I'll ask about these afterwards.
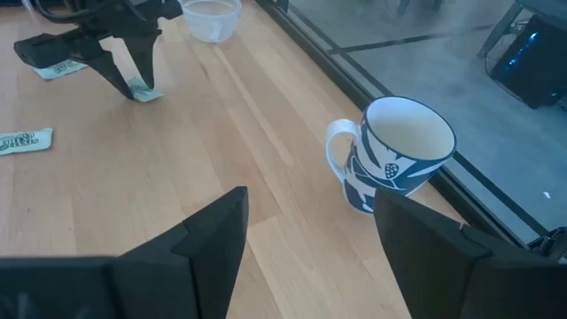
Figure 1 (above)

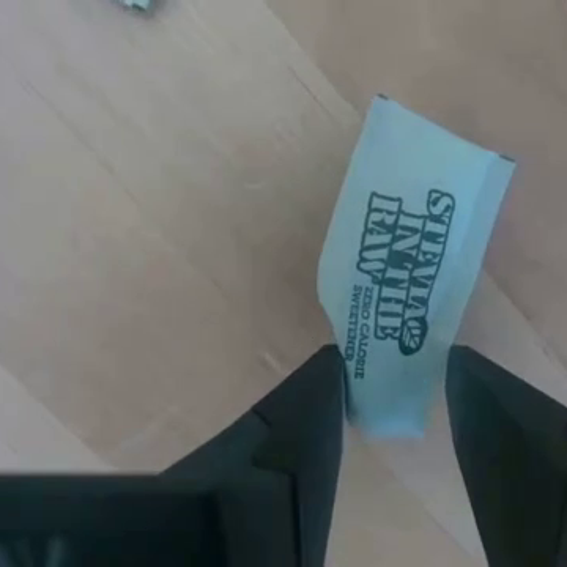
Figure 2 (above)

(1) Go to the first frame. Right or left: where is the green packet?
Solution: left
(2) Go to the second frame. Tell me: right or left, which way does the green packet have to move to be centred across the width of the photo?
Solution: left
